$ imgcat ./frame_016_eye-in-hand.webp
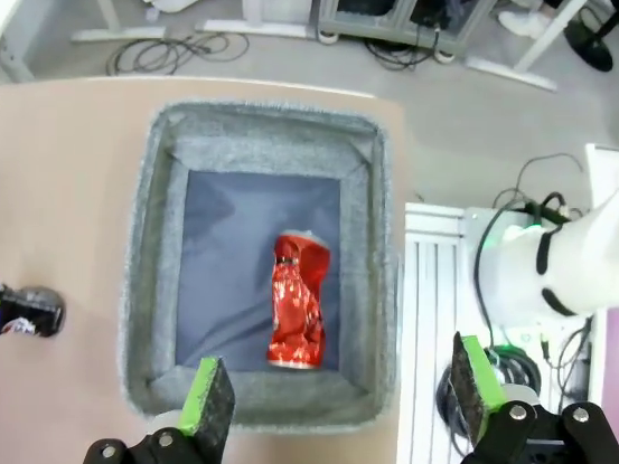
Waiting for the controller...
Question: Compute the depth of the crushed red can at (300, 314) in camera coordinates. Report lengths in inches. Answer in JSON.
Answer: {"value_in": 13.9}

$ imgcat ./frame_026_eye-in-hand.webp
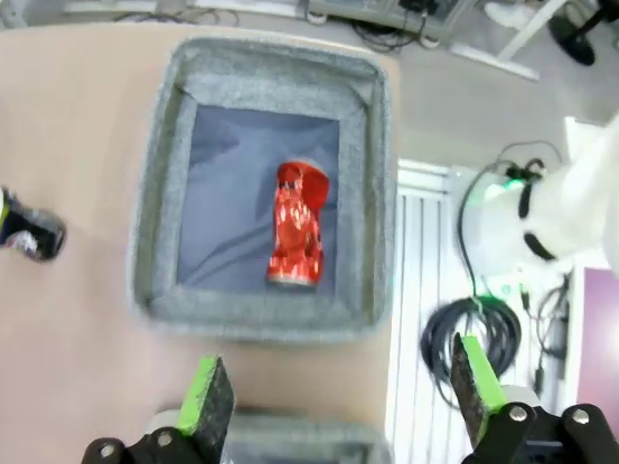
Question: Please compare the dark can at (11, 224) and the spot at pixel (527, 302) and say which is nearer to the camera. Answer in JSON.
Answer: {"value": "dark can at (11, 224)"}

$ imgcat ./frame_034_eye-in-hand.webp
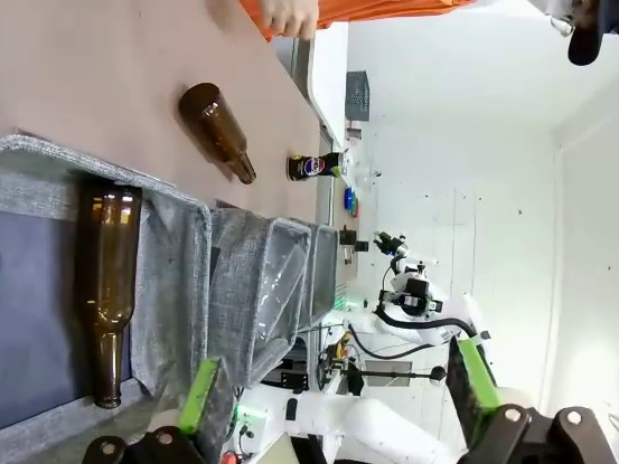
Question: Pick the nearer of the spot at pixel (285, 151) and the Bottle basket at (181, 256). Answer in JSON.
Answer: {"value": "Bottle basket at (181, 256)"}

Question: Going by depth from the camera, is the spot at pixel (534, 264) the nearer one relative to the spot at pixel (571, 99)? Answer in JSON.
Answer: {"value": false}

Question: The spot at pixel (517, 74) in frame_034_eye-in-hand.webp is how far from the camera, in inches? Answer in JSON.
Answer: {"value_in": 100.9}

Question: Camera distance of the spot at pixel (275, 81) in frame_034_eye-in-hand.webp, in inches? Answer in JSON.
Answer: {"value_in": 31.5}

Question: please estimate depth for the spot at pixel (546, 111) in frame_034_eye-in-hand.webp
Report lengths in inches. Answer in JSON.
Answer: {"value_in": 117.9}

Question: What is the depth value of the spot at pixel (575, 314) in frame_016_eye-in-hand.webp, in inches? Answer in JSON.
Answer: {"value_in": 15.5}

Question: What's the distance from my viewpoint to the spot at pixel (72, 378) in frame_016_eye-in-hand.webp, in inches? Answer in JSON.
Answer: {"value_in": 13.9}

